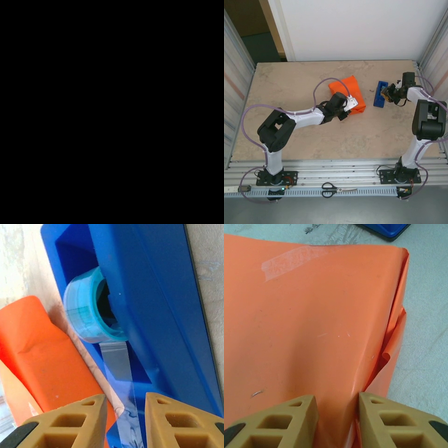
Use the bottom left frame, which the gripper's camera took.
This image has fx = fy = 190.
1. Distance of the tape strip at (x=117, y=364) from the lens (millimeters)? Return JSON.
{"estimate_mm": 92}
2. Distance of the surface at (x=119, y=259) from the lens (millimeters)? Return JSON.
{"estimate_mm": 73}
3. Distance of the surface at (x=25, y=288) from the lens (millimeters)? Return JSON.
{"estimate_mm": 321}
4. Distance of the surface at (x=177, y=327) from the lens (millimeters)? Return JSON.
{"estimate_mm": 93}
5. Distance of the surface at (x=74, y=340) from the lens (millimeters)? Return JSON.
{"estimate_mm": 248}
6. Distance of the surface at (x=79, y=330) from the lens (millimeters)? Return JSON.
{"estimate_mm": 87}
